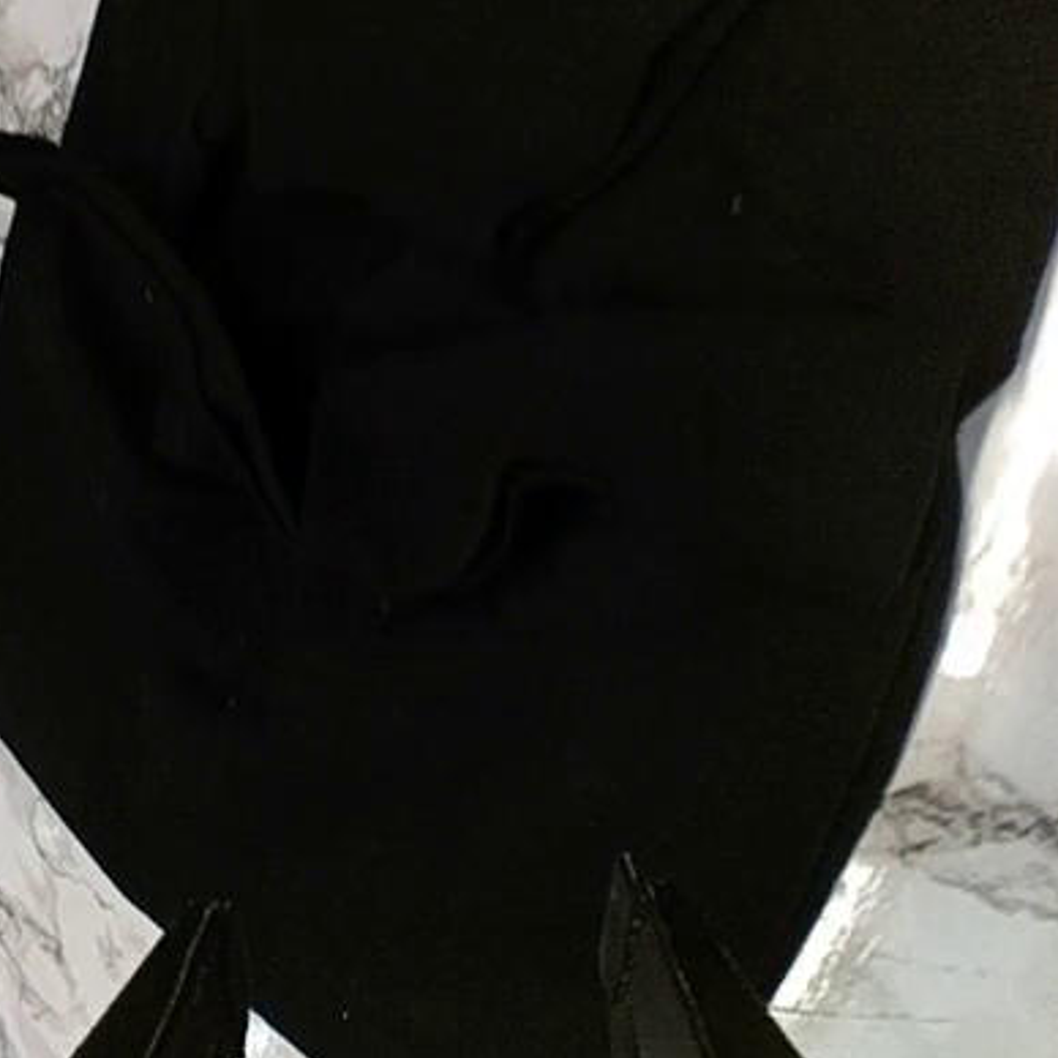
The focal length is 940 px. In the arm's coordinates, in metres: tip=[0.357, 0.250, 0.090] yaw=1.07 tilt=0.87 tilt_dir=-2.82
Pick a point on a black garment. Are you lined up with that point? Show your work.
Black garment: pixel (538, 224)
Spot straight below the gripper: (682, 800)
Offset right in the picture ≈ -0.022 m
Offset up in the picture ≈ 0.102 m
Picture right, in the arm's axes = (cos(yaw), sin(yaw)) = (cos(1.07), sin(1.07)) = (0.480, 0.877)
Picture up, in the arm's axes = (-sin(yaw), cos(yaw)) = (-0.877, 0.480)
Move = offset right × picture right + offset up × picture up = -0.022 × (0.480, 0.877) + 0.102 × (-0.877, 0.480) = (-0.100, 0.030) m
Target = tip + move = (0.357, 0.250) + (-0.100, 0.030) = (0.257, 0.280) m
Length of the move = √((-0.100)² + 0.030²) = 0.104 m
Lined up (within 0.02 m)? 0.104 ≥ 0.02, so no
